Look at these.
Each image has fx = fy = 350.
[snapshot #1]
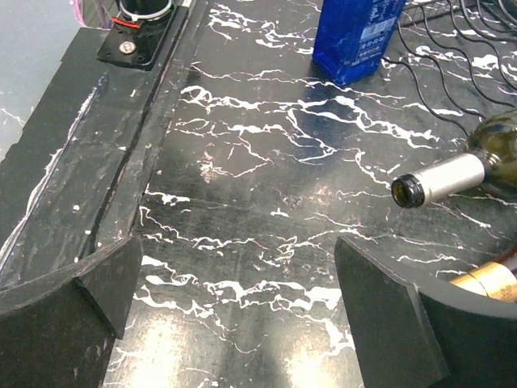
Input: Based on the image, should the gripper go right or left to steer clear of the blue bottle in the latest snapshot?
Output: left
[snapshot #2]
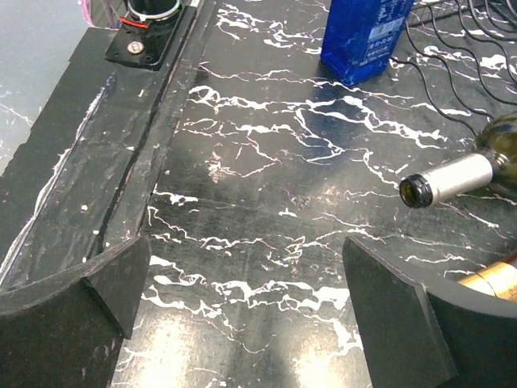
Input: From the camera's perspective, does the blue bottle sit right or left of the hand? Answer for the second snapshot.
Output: right
